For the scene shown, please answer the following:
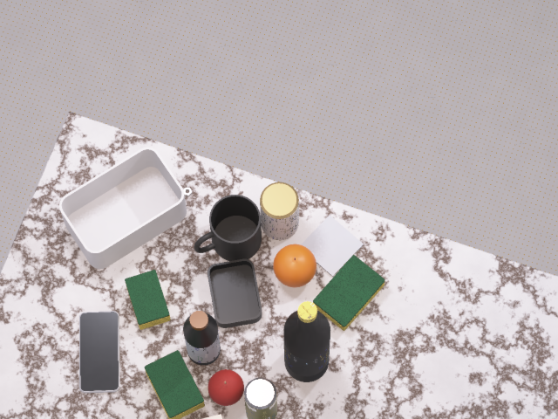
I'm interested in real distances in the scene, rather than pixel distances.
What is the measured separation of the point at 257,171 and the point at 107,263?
0.989 m

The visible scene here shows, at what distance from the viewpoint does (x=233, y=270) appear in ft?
11.404

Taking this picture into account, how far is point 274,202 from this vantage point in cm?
339.0

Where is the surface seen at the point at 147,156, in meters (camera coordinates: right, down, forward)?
(-0.228, -0.092, 3.493)

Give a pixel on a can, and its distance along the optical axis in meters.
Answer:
(279, 210), 3.385 meters

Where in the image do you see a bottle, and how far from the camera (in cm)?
(307, 343), 321.8 cm

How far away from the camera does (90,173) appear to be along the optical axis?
3.541m

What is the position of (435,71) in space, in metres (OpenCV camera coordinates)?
(0.349, -0.308, 4.483)

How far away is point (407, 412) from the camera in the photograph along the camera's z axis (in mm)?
3393

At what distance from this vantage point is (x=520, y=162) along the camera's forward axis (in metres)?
4.409

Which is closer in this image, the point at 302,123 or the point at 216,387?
the point at 216,387

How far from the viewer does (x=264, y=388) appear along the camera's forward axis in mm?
3272

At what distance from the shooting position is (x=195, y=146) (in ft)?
14.530

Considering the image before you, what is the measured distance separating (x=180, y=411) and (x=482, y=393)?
0.511 metres

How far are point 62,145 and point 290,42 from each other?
1.068 m

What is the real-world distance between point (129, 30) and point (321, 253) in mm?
1215

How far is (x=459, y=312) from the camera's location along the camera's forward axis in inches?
135.86

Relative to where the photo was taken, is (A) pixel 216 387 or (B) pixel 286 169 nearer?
(A) pixel 216 387
